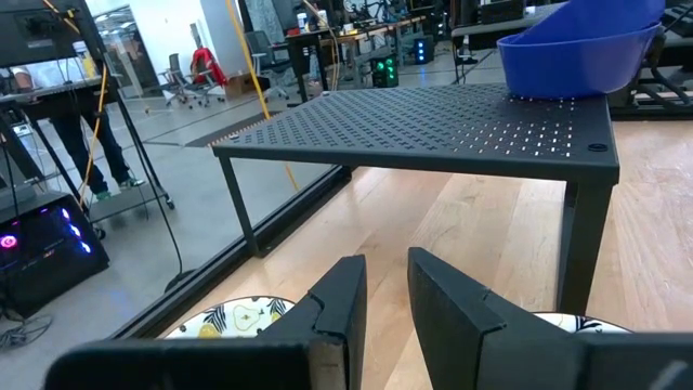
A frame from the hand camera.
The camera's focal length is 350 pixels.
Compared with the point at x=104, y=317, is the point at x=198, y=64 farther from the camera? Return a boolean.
true
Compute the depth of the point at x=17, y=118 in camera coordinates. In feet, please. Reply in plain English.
In camera coordinates, the point at x=17, y=118 has a depth of 6.0 ft.
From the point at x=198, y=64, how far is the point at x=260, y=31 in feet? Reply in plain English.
distance from the point at x=198, y=64 to the point at x=260, y=31 is roughly 2.9 ft
